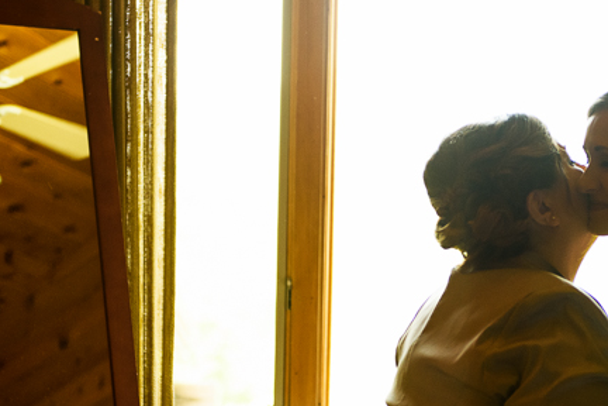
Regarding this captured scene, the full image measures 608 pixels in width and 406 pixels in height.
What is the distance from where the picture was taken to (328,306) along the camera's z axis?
2.30 m

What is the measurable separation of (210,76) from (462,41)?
712mm

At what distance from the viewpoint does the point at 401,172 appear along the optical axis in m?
2.33

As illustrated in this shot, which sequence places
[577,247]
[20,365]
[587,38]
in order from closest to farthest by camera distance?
[577,247] < [20,365] < [587,38]

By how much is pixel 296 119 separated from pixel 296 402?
2.58 ft

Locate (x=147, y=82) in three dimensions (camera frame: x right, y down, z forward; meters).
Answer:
(-0.39, -0.30, 2.13)

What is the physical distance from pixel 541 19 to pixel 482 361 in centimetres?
155

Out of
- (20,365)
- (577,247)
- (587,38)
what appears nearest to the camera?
(577,247)

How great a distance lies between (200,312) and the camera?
2.33 m

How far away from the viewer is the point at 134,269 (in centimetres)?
209

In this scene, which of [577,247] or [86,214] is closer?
[577,247]

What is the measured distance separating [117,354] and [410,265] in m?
0.86

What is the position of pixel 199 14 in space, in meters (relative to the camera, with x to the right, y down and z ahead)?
(-0.28, -0.52, 2.36)

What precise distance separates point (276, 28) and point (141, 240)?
0.71 m

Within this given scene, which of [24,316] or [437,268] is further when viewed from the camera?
[437,268]

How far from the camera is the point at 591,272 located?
227 cm

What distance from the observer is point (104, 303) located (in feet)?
6.24

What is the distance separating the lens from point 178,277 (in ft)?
7.68

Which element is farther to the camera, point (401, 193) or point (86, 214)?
point (401, 193)

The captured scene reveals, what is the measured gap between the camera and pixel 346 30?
2.34 meters

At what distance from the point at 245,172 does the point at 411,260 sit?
1.74 feet

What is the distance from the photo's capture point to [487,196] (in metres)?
1.09

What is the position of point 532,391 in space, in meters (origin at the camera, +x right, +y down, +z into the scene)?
(0.27, 0.22, 0.93)
